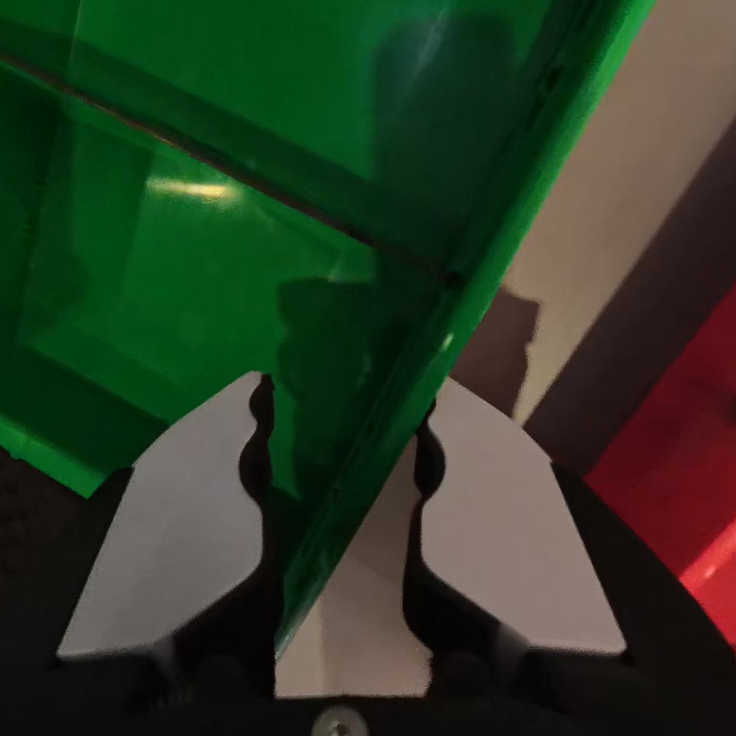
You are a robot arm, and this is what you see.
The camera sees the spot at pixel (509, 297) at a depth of nineteen centimetres.
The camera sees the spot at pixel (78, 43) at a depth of twenty-one centimetres.
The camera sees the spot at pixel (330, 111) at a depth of nineteen centimetres.
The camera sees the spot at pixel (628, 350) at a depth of nineteen centimetres.
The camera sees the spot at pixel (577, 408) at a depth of nineteen centimetres.
